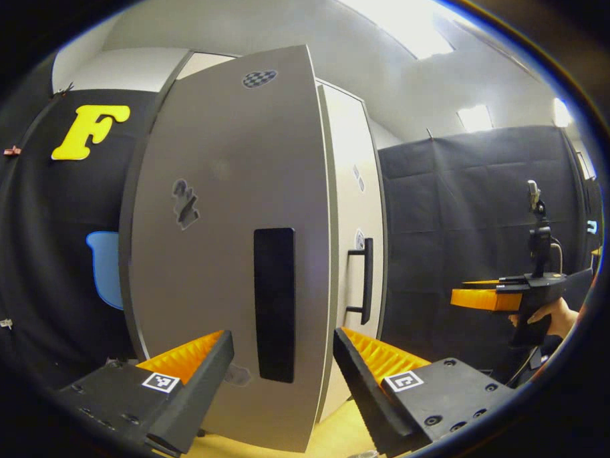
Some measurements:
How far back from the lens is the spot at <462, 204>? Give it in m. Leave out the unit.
0.931

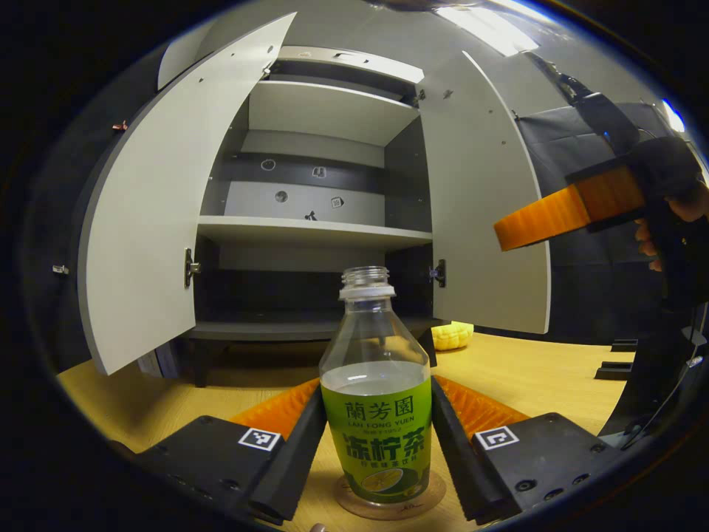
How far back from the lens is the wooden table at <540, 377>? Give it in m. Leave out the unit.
0.314

